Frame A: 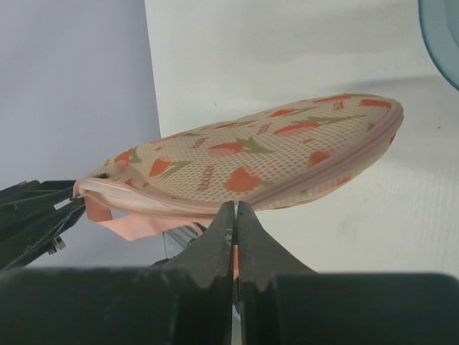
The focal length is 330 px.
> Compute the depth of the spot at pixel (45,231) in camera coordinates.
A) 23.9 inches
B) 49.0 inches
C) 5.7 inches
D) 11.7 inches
D) 11.7 inches
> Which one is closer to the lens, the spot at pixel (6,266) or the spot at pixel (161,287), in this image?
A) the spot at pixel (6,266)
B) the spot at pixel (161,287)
B) the spot at pixel (161,287)
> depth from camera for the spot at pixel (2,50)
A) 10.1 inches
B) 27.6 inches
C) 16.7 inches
B) 27.6 inches
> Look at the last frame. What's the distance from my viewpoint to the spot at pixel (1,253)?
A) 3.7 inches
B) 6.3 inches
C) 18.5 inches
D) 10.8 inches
D) 10.8 inches
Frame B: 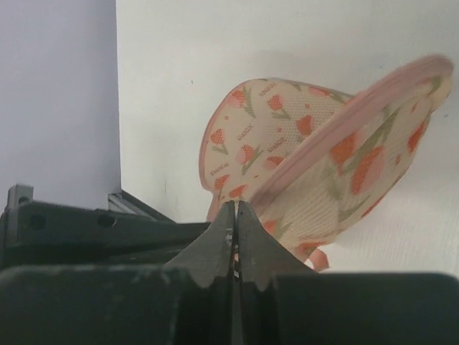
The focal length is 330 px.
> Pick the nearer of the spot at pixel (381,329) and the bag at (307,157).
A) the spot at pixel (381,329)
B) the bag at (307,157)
A) the spot at pixel (381,329)
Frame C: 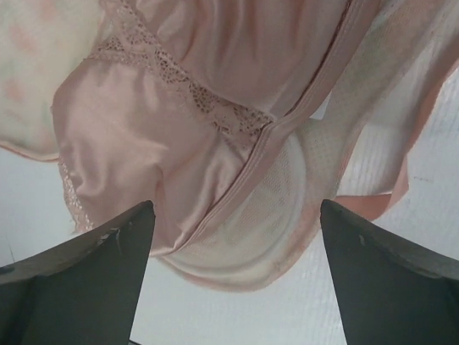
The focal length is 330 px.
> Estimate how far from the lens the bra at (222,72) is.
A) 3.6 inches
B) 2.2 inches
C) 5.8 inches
C) 5.8 inches
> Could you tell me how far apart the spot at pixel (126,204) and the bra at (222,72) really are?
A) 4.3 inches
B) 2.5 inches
A) 4.3 inches
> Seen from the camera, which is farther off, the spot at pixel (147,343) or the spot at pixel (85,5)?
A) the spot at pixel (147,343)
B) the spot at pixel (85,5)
A) the spot at pixel (147,343)
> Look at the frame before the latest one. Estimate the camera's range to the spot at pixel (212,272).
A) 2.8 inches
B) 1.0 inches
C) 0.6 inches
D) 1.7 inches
A) 2.8 inches
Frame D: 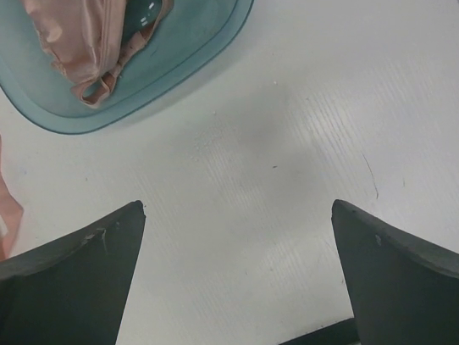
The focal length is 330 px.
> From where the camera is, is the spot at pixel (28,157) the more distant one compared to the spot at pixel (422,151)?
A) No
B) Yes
B) Yes
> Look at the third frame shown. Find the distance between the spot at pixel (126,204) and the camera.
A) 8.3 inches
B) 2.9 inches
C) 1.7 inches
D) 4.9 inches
A) 8.3 inches
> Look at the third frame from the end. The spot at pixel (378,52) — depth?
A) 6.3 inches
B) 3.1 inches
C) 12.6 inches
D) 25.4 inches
C) 12.6 inches
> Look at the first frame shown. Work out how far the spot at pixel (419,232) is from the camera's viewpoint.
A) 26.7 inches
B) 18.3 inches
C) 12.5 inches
C) 12.5 inches
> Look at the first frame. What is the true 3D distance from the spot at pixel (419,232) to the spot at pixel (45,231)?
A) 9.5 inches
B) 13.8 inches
B) 13.8 inches
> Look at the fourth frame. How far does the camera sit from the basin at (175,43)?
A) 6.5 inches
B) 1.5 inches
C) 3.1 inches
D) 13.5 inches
D) 13.5 inches
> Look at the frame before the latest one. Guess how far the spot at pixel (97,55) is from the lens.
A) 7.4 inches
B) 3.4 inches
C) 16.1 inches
A) 7.4 inches
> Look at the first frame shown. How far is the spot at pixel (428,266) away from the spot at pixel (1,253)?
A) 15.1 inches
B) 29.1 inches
A) 15.1 inches
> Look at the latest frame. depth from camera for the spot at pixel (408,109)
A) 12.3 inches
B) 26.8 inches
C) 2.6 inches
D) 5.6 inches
A) 12.3 inches
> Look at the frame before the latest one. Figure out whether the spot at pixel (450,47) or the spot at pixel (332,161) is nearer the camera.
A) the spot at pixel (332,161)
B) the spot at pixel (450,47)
B) the spot at pixel (450,47)
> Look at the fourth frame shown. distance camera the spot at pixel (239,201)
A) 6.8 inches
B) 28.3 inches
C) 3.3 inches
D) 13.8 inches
D) 13.8 inches
